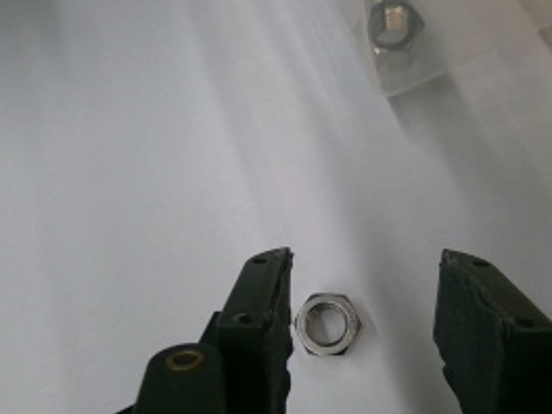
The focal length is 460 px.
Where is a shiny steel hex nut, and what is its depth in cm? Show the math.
Position in the image: (320, 302)
Edge pixels: (328, 293), (328, 354)
Size in pixels = 354 − 293 = 61 px
Real size ≈ 2.1 cm
Depth = focal length × real size / size in pixels = 460 × 2.1 / 61 = 15.8 cm
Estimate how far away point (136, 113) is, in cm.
20.2
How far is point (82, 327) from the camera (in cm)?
18.0
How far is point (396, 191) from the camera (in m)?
0.177
